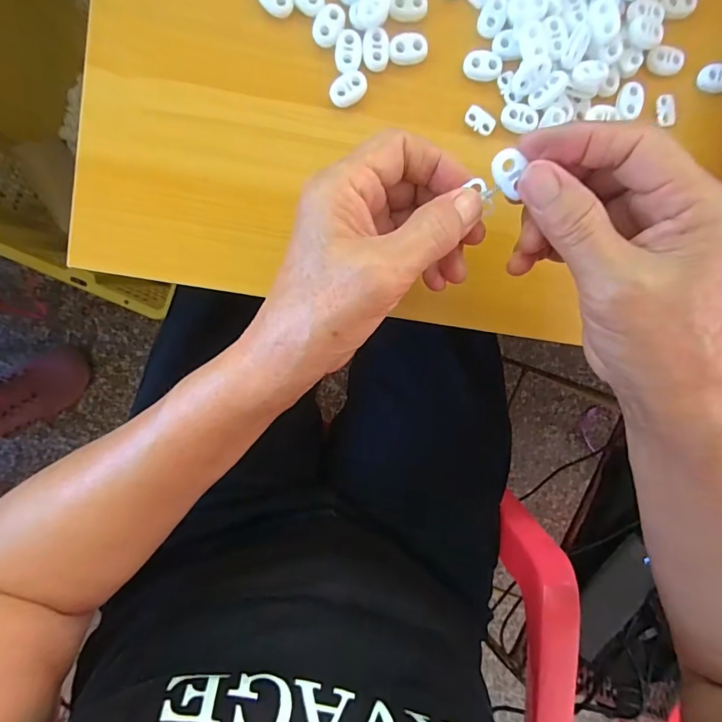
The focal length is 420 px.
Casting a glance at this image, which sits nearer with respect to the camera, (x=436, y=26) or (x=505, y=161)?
(x=505, y=161)

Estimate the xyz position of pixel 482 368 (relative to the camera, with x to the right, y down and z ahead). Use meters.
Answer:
(0.122, 0.008, 0.427)

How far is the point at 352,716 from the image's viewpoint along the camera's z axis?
7.98 inches

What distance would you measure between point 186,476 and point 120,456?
0.034 meters

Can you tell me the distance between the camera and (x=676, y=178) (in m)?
0.165

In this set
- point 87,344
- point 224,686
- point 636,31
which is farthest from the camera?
point 87,344

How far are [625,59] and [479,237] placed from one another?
160 mm

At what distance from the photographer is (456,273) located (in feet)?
0.699

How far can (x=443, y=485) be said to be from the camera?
413 millimetres

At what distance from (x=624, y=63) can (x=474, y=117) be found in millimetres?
95

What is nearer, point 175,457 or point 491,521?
point 175,457

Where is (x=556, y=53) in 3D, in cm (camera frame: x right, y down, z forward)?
(11.3, -17.8, 24.5)

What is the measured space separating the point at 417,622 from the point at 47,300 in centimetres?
77.8

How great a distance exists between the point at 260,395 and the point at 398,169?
12.1 cm

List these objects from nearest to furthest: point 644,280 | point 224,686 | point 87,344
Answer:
point 644,280 → point 224,686 → point 87,344

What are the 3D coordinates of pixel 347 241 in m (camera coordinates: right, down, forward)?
(-0.005, -0.050, 0.178)

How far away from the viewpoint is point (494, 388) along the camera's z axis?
43.7 centimetres

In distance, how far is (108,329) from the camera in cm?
74.7

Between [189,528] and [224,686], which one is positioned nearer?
[224,686]

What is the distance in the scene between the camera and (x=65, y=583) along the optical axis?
226 millimetres

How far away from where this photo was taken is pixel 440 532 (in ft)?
1.315

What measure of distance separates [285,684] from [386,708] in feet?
0.168

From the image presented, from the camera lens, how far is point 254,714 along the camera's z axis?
18.9 cm
